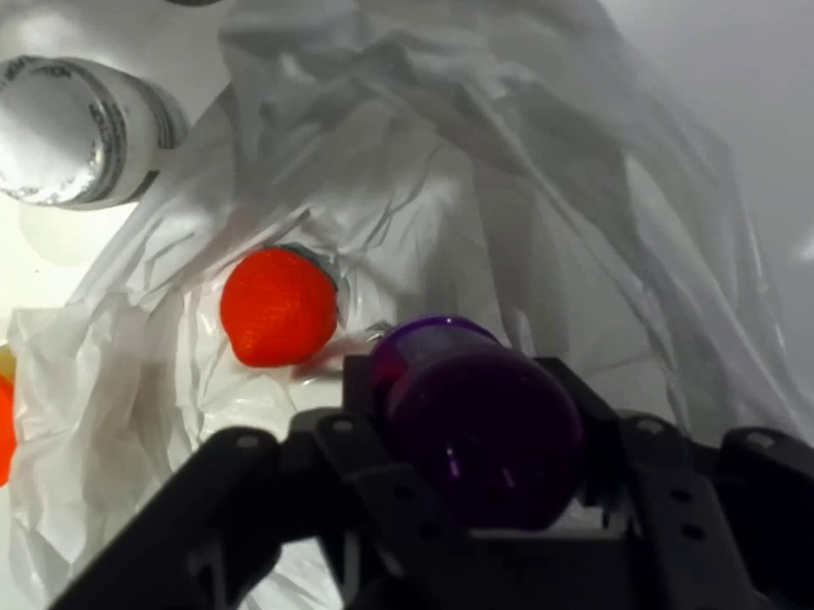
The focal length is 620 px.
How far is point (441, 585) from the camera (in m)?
0.07
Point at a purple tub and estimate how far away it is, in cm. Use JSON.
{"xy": [479, 441], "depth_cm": 12.9}
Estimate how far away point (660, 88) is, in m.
0.23
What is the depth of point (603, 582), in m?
0.09
